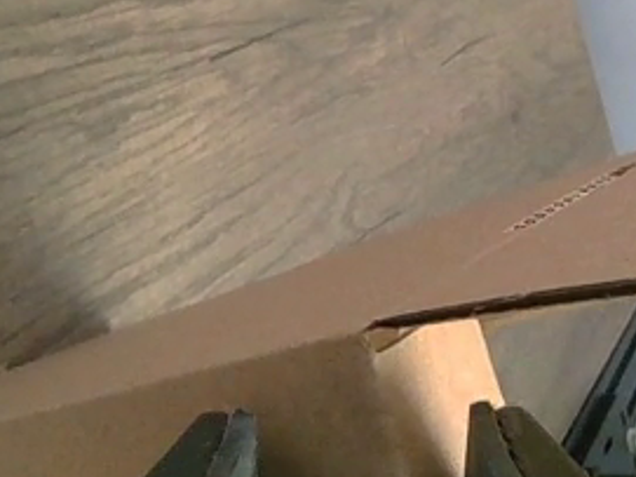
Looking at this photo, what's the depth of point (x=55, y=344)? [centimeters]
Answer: 29.7
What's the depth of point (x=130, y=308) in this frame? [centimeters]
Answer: 32.3
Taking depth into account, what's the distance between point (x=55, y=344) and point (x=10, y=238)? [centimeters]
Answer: 3.6
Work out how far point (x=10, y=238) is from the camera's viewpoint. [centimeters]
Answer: 28.8
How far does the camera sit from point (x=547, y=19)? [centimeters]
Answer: 65.3
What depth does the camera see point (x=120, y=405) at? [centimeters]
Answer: 12.2
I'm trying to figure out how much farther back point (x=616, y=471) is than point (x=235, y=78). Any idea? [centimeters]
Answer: 24.5
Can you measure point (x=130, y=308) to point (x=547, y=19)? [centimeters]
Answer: 44.3
